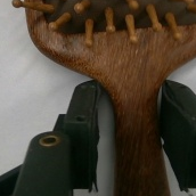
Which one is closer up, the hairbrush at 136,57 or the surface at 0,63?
the hairbrush at 136,57
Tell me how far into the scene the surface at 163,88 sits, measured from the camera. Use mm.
91 mm
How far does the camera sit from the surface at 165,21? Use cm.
8.9 cm
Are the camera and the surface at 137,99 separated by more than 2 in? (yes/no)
yes
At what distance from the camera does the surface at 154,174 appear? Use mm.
88 mm
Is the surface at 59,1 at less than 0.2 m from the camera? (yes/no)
yes
